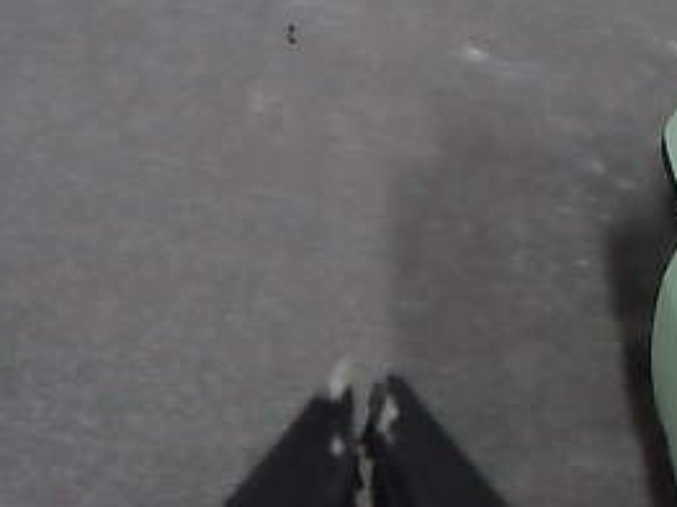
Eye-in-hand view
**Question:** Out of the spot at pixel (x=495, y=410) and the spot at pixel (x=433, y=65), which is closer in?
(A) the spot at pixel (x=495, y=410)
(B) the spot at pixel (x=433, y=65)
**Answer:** A

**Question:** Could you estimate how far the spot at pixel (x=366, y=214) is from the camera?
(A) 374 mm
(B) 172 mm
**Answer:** A

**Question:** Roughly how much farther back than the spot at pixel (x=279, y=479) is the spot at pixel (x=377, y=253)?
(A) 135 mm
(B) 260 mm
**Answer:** B

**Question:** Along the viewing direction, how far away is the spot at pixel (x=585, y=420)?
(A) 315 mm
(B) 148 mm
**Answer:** A

